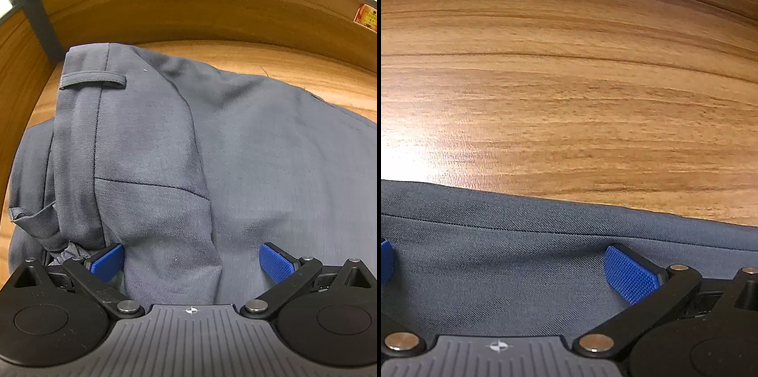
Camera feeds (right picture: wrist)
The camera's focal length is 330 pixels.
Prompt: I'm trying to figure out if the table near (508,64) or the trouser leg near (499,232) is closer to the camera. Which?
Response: trouser leg

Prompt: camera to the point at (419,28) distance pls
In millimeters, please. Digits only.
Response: 190

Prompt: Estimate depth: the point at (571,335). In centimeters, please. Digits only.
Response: 13.3

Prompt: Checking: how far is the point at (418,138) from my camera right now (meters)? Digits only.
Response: 0.164

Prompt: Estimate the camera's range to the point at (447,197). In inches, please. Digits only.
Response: 5.4

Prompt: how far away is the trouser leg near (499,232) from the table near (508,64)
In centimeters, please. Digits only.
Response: 11.1

